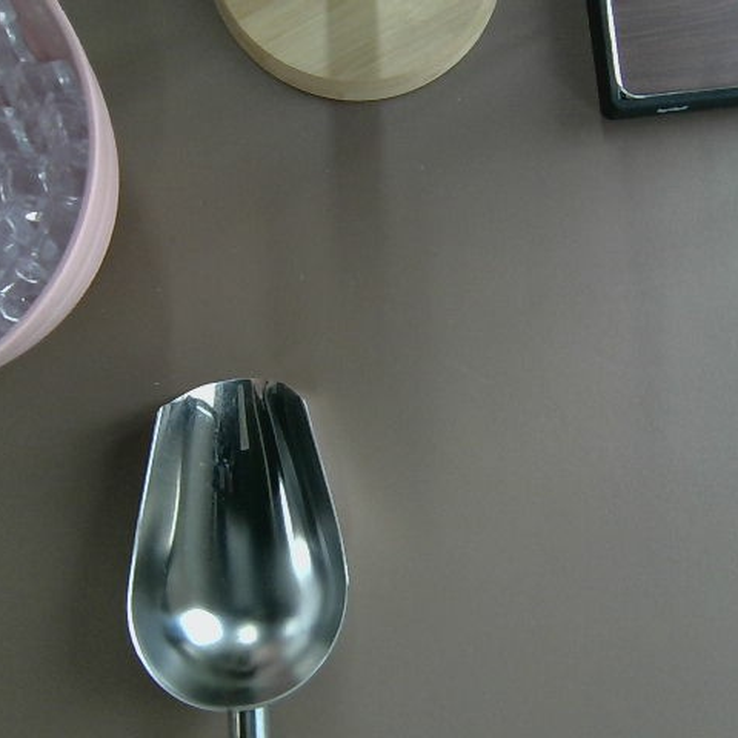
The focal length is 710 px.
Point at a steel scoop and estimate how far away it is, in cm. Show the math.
Location: (237, 592)
Edge pixels: (220, 709), (267, 384)
Apparent size = sqrt((267 - 220)^2 + (709 - 384)^2) = 328 px
Physical size ≈ 14.6 cm
Distance = focal length * physical size / apparent size = 710 * 14.6 / 328 = 31.6 cm
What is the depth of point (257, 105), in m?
0.359
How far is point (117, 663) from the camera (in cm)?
34.8
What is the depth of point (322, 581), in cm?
32.6
